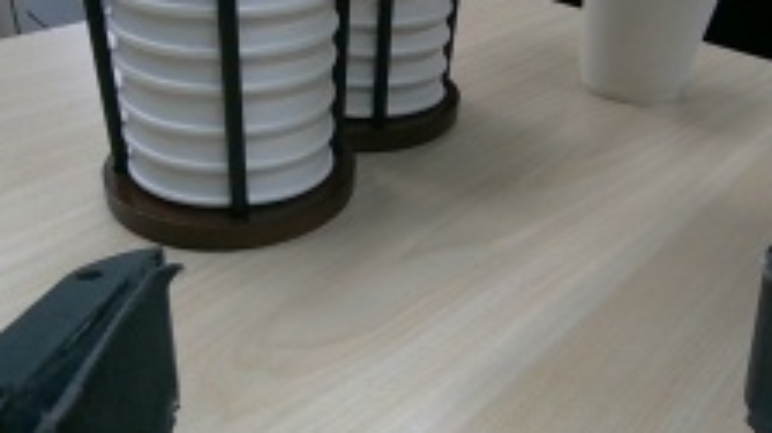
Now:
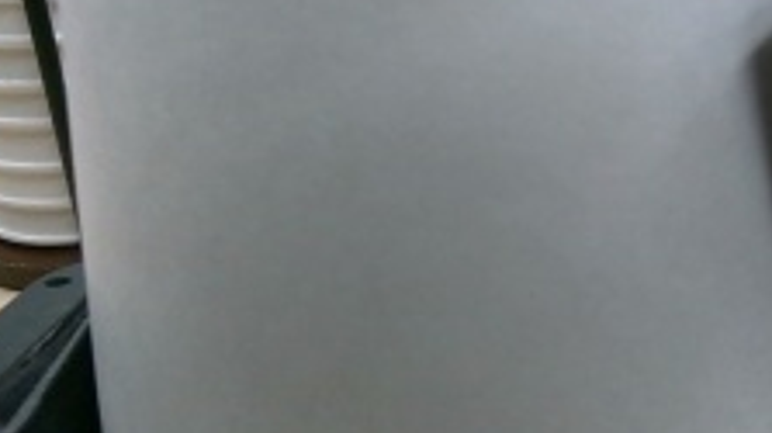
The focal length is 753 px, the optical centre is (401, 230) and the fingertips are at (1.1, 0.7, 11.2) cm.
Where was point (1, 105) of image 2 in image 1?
[178, 70]
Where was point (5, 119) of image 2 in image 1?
[179, 83]
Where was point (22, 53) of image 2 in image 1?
[206, 22]
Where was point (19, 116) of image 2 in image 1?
[193, 81]
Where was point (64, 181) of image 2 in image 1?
[226, 146]
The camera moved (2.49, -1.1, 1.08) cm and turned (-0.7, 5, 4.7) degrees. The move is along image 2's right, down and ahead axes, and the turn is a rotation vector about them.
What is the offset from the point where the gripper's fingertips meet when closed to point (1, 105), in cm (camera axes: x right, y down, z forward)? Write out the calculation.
Same point in image 1: (178, 70)
Lens distortion: small
Corrected for the turn = (178, 70) rotated by (0.7, -5, -4.7) degrees = (90, 77)
Parallax in x = 90 - 1 = 89 px
Pixels from centre = 90 - 401 = -311 px
Depth = (focal length · move right - pixels from centre · move ahead) / parallax = (753 · 2.49 - (-311) · 1.08) / 89 = (1874.97 - (-335.88)) / 89 = 2210.85 / 89 = 24.8 cm
Right of the camera ≈ -13.3 cm
Down from the camera ≈ -4.2 cm
From the fingertips = (right, down, depth) - fingertips = (-13.3, -4.2, 24.8) - (1.1, 0.7, 11.2) = (-14.4, -4.9, 13.6) cm
Would closing now pinch that exact spot? no
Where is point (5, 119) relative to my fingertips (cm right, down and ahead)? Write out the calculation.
Same point in image 1: (179, 83)
Lens distortion: small
Corrected for the turn = (179, 83) rotated by (0.7, -5, -4.7) degrees = (93, 91)
Parallax in x = 93 - 5 = 88 px
Pixels from centre = 93 - 401 = -308 px
Depth = (focal length · move right - pixels from centre · move ahead) / parallax = (753 · 2.49 - (-308) · 1.08) / 88 = (1874.97 - (-332.64)) / 88 = 2207.61 / 88 = 25.1 cm
Right of the camera ≈ -13.4 cm
Down from the camera ≈ -3.7 cm
From the fingertips = (right, down, depth) - fingertips = (-13.4, -3.7, 25.1) - (1.1, 0.7, 11.2) = (-14.5, -4.4, 13.9) cm
Would closing now pinch that exact spot? no
